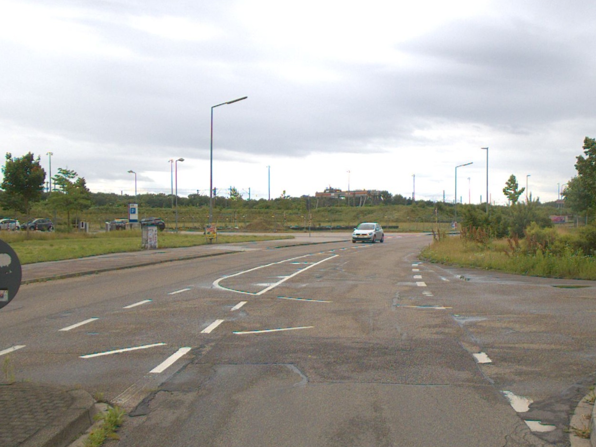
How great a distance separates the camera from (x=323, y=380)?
7837mm

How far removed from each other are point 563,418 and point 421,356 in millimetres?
2980

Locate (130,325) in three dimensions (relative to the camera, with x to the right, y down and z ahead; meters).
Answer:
(-2.59, 1.51, 12.14)

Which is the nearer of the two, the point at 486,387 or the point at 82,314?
the point at 486,387

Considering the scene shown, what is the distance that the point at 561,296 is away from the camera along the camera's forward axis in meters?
17.0

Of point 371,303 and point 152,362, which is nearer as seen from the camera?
point 152,362

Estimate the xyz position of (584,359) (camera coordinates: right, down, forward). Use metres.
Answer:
(3.50, 1.58, 9.24)

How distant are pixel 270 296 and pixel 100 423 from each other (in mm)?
10968

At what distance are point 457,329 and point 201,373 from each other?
15.8ft

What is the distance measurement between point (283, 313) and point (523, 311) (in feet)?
14.7

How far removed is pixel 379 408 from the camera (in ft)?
21.7

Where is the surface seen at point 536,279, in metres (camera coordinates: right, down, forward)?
(7.07, 1.59, 22.48)

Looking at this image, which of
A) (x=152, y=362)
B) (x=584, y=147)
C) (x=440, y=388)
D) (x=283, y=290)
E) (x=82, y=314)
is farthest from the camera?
(x=584, y=147)

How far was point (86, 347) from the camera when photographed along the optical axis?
1003 centimetres

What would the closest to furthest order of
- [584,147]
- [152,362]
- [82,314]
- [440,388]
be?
1. [440,388]
2. [152,362]
3. [82,314]
4. [584,147]

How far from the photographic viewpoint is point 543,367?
8.63m

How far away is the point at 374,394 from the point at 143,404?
208cm

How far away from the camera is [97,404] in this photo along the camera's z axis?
6772 millimetres

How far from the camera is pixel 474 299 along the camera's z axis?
53.9ft

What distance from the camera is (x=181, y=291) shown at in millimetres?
18460

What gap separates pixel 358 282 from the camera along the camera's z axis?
21.2m

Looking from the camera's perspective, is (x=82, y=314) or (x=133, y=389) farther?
(x=82, y=314)

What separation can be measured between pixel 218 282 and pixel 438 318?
29.2 feet
